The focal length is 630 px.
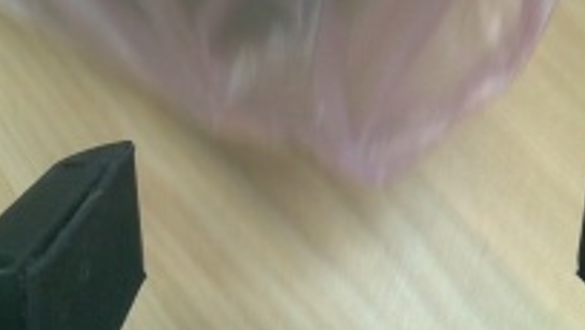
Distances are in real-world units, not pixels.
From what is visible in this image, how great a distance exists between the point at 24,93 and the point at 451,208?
13.7cm

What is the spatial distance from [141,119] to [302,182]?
2.10 inches

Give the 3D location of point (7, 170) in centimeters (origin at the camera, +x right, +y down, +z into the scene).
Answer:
(-8.0, 0.1, 17.8)

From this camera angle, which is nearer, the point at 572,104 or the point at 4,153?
the point at 4,153

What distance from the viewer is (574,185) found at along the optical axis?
0.702ft

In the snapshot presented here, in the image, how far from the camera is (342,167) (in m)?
0.196

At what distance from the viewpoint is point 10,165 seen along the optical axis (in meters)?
0.179

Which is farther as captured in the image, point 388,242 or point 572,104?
point 572,104

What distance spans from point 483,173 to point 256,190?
0.253 ft

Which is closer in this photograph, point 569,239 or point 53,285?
point 53,285

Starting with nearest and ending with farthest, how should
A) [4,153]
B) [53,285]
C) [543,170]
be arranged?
1. [53,285]
2. [4,153]
3. [543,170]

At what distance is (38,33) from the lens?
0.654ft

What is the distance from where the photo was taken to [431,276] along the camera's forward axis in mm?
189

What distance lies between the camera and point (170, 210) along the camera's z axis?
0.601 feet

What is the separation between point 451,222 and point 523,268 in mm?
26

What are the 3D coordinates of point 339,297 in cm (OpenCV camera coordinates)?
(1.4, 3.8, 18.2)

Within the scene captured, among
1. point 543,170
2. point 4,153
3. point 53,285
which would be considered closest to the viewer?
point 53,285

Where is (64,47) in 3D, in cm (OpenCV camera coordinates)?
(-7.3, -3.8, 19.9)

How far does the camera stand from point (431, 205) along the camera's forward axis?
0.657 feet

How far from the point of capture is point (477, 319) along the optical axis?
186mm

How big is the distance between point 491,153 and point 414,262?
0.169ft

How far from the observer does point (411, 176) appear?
0.669 feet

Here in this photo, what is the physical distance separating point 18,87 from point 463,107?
146 mm
